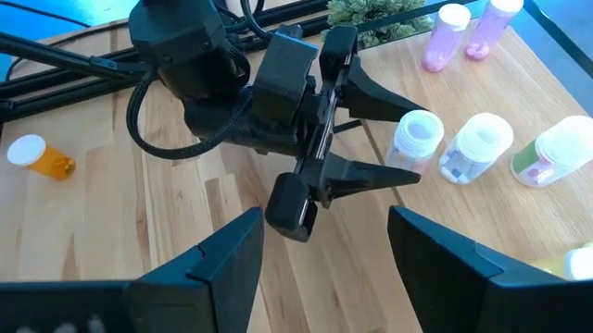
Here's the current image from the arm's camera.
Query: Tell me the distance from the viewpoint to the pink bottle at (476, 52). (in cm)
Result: 31 centimetres
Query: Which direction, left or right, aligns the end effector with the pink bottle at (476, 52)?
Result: right
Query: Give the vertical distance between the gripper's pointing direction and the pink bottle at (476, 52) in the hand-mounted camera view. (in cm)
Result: up: 6 centimetres
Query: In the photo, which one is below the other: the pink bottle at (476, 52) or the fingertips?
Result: the fingertips
